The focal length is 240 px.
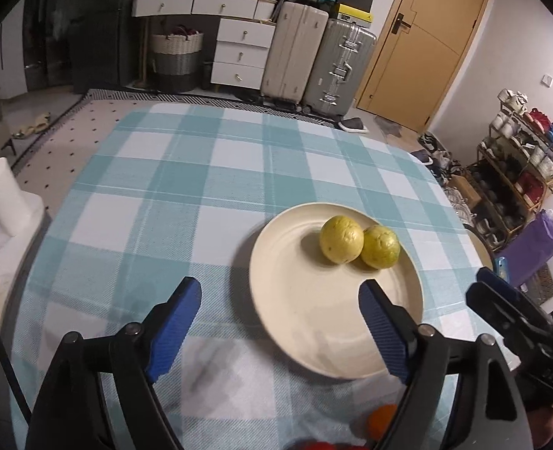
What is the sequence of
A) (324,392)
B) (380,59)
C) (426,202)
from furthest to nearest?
1. (380,59)
2. (426,202)
3. (324,392)

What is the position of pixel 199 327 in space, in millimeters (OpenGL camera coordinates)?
(-82, -110, -229)

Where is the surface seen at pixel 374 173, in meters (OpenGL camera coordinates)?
(0.226, 0.119, -0.509)

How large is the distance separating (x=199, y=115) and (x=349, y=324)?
0.51m

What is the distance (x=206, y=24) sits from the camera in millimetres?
1397

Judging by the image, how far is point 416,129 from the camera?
2.67 meters

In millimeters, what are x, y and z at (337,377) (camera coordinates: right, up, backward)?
(61, -153, -198)

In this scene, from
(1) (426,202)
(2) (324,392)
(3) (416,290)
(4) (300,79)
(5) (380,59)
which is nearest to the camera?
(2) (324,392)

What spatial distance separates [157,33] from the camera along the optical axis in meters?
1.44

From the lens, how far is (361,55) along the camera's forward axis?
1482 millimetres

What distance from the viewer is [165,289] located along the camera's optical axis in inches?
9.62

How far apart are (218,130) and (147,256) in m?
0.31

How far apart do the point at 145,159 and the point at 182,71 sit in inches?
70.12

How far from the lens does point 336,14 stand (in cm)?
130.8

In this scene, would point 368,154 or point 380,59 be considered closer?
point 368,154

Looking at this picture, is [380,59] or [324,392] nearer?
[324,392]

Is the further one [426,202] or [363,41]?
[363,41]

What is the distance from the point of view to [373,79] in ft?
7.28

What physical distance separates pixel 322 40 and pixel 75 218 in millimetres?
1968

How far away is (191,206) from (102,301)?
0.18 metres

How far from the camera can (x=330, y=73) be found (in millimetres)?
1623

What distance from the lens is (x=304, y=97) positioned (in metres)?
1.82

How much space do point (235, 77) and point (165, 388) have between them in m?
2.03
